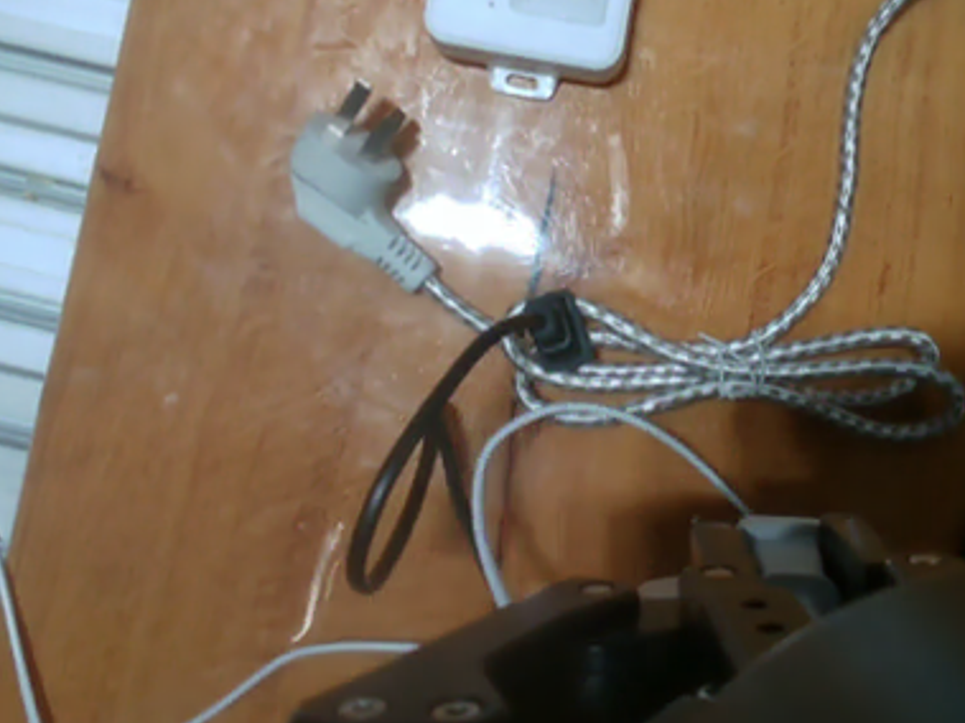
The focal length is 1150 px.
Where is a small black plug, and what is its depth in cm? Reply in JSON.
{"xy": [561, 339], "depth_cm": 38.8}
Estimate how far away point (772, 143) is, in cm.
42.6
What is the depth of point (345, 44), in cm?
42.6
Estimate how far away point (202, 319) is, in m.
0.43
